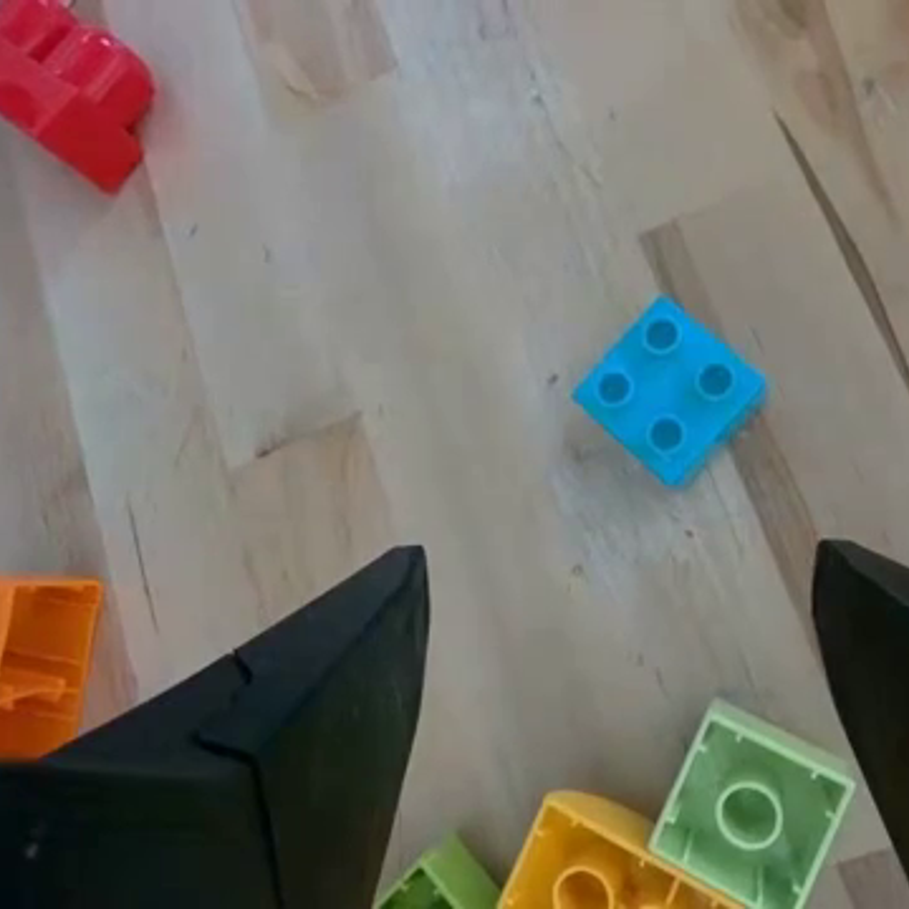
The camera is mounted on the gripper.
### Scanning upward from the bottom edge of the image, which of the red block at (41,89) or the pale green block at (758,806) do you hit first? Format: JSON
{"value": "the pale green block"}

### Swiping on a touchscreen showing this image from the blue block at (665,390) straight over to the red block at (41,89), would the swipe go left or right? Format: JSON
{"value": "left"}

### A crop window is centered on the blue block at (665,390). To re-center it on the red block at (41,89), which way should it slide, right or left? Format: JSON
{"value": "left"}

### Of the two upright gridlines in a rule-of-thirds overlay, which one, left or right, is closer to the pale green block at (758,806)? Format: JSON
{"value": "right"}

